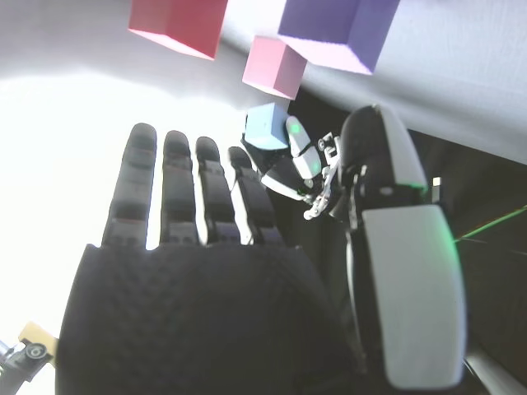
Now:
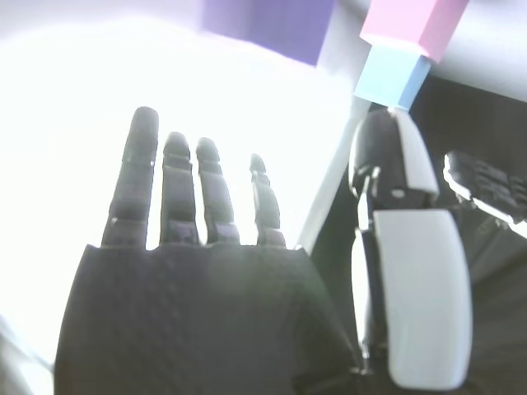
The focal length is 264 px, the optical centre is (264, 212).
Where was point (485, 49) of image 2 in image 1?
[343, 87]
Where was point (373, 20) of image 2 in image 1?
[246, 71]
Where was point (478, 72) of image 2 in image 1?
[355, 103]
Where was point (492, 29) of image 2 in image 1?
[335, 74]
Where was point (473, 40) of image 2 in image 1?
[332, 81]
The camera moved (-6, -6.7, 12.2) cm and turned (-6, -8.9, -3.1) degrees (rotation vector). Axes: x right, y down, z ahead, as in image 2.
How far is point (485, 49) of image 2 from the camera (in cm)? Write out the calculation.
Same point in image 1: (343, 87)
Lens distortion: too large to triangulate
Depth: about 35.3 cm
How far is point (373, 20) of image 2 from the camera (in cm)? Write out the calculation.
Same point in image 1: (246, 71)
Lens distortion: too large to triangulate
Depth: about 24.2 cm
